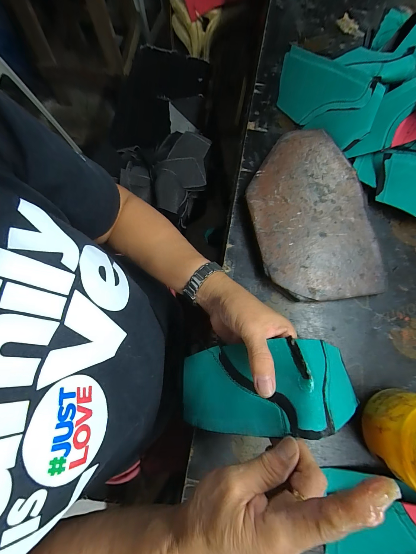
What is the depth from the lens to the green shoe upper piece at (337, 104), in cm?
36.0
